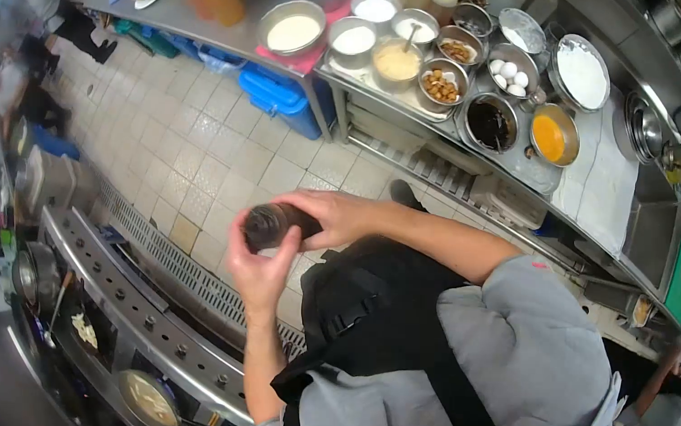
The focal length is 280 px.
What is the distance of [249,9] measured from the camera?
638mm

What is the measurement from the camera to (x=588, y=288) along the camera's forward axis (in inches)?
55.05

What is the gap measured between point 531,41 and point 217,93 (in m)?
1.84

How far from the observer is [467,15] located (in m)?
0.61

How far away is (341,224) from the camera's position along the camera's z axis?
1.322ft

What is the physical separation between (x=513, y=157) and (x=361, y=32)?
0.51 meters

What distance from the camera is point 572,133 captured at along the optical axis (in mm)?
567

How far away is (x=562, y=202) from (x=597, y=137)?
30.2cm

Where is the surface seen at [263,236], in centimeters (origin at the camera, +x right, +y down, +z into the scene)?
(-10.2, 3.2, 35.7)

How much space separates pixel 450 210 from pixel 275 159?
3.528 feet

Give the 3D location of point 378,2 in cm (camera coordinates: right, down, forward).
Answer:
(10.3, -59.1, 61.8)

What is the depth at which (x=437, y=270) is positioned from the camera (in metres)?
0.39

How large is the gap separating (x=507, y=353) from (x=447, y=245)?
0.22 metres

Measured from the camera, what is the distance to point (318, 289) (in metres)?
0.42

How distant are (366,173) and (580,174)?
3.713 feet

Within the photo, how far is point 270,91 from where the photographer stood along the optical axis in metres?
0.94

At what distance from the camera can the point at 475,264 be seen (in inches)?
14.10

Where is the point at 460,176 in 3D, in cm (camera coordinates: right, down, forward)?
(63.4, -18.7, 136.2)
